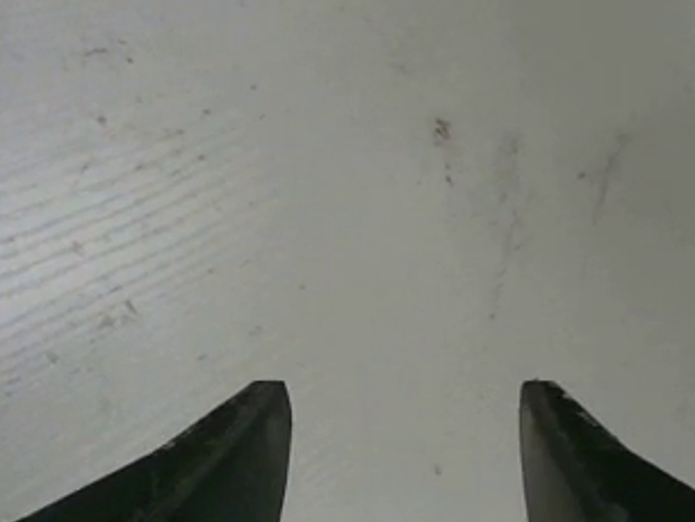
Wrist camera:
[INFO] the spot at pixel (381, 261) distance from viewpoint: 279 millimeters
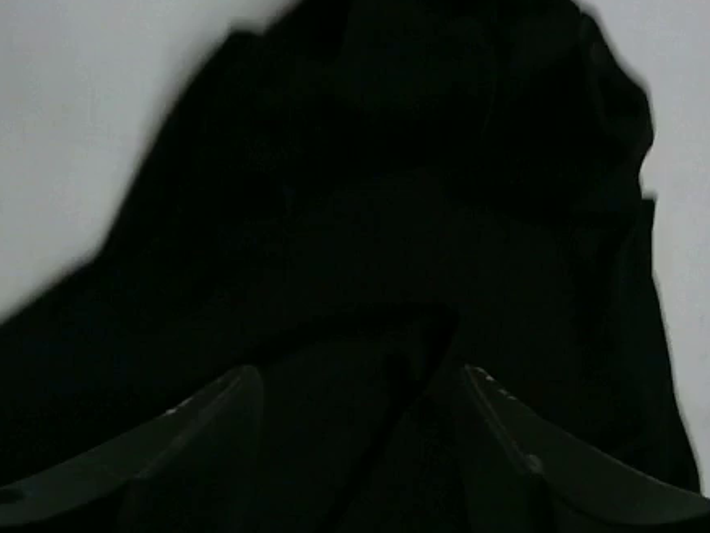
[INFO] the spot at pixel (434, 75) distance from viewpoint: 229 millimeters
